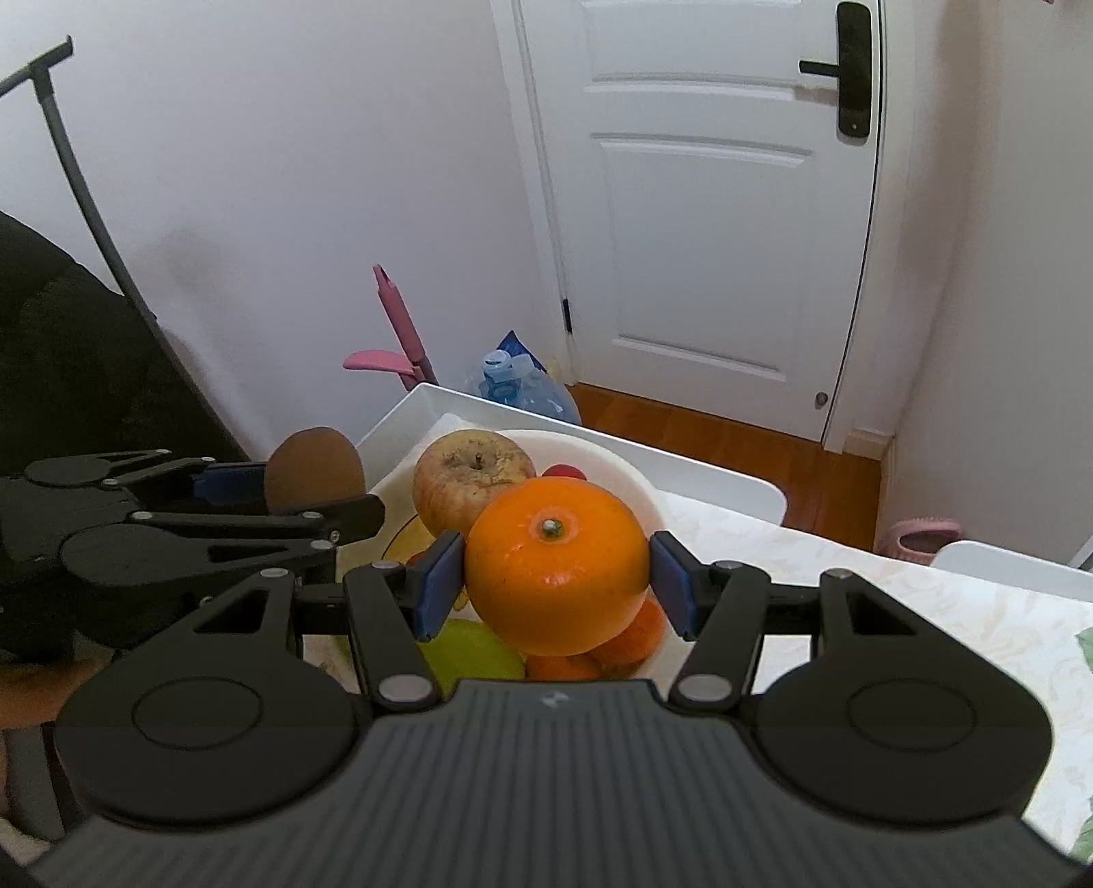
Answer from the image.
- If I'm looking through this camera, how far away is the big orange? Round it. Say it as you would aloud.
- twelve centimetres
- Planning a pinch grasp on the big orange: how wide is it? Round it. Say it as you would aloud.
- five centimetres
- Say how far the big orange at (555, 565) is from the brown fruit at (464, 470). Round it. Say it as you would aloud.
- sixteen centimetres
